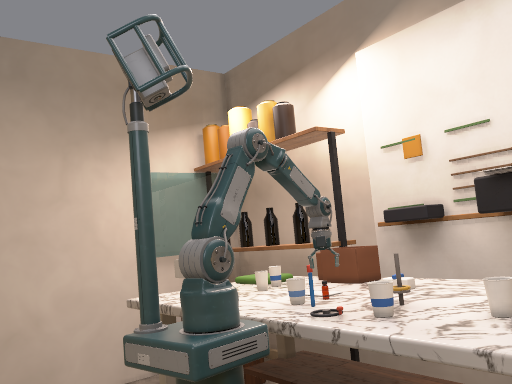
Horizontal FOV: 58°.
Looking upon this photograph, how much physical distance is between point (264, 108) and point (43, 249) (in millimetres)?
1946

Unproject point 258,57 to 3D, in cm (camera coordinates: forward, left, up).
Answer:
(417.1, -2.3, 121.0)

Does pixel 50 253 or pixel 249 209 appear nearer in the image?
pixel 50 253

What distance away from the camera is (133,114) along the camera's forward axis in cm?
126.6

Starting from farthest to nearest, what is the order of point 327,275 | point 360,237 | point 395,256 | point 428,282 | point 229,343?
point 360,237
point 327,275
point 428,282
point 395,256
point 229,343

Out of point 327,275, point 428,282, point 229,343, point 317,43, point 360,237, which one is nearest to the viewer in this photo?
point 229,343

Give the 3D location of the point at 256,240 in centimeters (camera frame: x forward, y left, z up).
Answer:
(423.2, -0.5, -44.3)

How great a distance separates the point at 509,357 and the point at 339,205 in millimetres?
2061

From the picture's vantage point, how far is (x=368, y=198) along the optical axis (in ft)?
10.500

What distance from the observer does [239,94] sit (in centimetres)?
441.5

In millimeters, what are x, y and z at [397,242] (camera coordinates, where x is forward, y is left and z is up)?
(2922, -892, -318)

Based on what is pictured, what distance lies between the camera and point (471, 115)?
8.298 feet

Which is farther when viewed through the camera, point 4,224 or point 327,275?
point 4,224

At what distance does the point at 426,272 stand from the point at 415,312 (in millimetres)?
1397

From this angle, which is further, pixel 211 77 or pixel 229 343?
pixel 211 77

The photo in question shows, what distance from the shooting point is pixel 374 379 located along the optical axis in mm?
2400

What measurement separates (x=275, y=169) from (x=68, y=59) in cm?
295.4

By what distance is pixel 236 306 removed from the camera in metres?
1.163

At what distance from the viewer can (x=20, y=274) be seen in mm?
3309

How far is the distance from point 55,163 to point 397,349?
3.108 meters

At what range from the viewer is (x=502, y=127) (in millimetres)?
2399

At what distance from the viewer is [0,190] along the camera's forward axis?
3.303m

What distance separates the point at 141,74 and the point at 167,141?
9.635 feet
